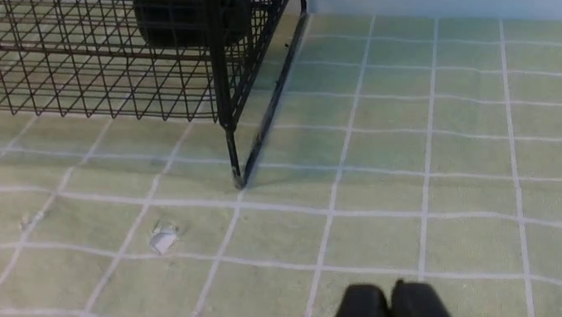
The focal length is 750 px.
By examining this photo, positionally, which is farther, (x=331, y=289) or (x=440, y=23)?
(x=440, y=23)

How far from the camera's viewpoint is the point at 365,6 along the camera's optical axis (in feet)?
1.992

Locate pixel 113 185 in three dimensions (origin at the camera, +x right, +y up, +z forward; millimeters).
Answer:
(-93, -15, 430)

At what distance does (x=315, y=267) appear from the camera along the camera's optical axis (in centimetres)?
36.3

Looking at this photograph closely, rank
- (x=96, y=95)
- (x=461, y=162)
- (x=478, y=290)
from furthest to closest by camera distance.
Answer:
(x=96, y=95) > (x=461, y=162) > (x=478, y=290)

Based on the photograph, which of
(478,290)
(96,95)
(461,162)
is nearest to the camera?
(478,290)

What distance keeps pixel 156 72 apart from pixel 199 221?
17.4 cm

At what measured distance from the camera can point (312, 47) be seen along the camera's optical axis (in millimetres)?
562

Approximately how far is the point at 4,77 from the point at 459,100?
12.49 inches

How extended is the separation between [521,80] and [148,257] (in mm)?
279

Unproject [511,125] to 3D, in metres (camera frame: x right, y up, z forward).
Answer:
(0.143, 0.020, 0.457)

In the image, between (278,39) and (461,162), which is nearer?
(461,162)

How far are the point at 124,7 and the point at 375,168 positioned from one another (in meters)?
0.290

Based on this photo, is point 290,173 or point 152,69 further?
point 152,69

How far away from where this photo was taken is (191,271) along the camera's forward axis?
36.8 centimetres

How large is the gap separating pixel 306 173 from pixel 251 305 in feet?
0.341

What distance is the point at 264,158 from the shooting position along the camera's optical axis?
0.444 m

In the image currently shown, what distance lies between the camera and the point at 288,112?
48.6 centimetres

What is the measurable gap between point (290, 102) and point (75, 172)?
14.1 cm

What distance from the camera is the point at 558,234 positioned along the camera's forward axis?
37.1 centimetres

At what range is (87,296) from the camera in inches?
14.14

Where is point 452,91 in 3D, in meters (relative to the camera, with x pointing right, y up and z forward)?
(0.115, 0.045, 0.496)

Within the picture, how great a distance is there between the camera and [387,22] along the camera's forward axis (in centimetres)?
59.0
